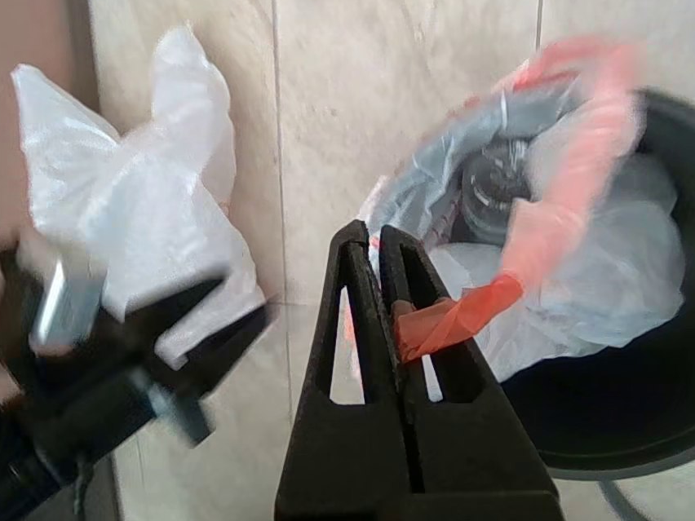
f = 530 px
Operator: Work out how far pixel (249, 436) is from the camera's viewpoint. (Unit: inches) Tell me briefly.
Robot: Estimated at 31.1 inches.
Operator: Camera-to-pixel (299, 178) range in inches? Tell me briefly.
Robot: Close to 25.9 inches.
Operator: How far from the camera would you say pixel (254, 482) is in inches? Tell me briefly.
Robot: 32.1 inches or so.
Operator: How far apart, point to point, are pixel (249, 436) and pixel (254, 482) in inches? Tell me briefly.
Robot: approx 3.3 inches
